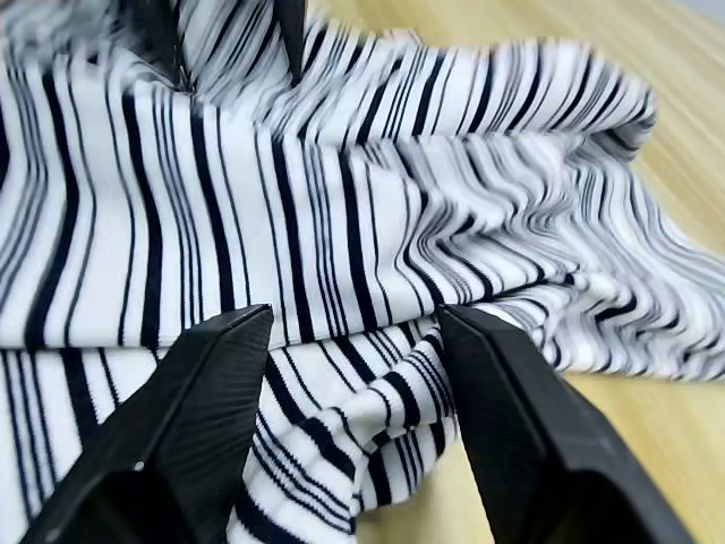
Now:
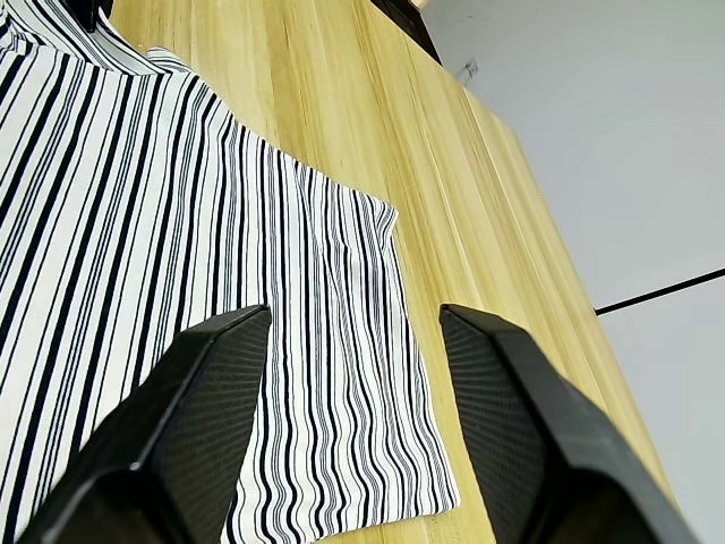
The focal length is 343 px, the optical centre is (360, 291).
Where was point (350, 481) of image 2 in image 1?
out of view
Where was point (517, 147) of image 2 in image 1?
[708, 32]
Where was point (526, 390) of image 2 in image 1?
on the gripper
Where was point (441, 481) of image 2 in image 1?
out of view
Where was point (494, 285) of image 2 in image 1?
out of view
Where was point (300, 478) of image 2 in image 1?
out of view
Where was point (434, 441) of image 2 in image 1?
out of view
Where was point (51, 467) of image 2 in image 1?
out of view
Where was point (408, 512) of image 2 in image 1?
out of view
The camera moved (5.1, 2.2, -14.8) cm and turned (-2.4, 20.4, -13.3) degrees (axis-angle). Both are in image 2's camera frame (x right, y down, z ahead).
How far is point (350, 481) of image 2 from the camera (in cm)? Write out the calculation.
Same point in image 1: out of view, so can't triangulate
Depth by eye: about 21.9 cm
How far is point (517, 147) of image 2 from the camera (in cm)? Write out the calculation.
Same point in image 1: (708, 32)
Lens distortion: too large to triangulate
Depth by eye: about 86.1 cm
